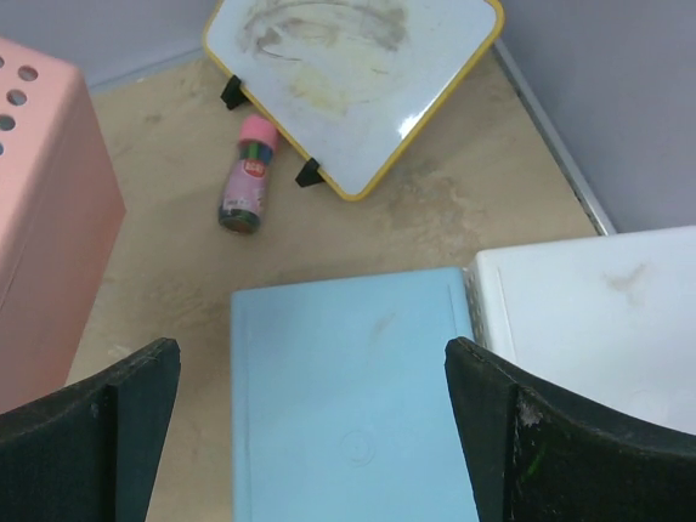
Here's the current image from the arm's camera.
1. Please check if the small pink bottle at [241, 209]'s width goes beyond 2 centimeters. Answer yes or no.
Yes.
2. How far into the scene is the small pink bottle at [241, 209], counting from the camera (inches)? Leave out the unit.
18.4
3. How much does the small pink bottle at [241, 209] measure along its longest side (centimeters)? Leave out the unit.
12.9
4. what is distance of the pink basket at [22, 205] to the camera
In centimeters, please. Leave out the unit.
22.2
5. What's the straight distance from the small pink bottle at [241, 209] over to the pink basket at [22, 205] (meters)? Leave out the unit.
0.259
